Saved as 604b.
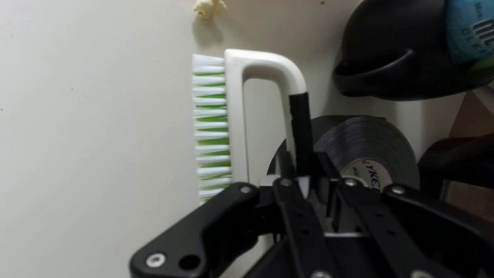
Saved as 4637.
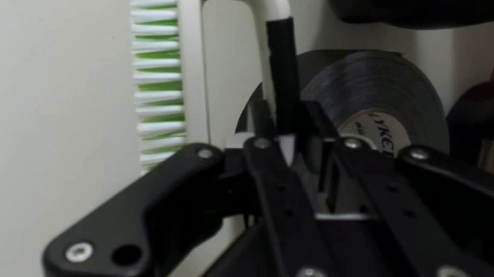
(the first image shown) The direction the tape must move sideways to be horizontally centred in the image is left.
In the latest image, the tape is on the right.
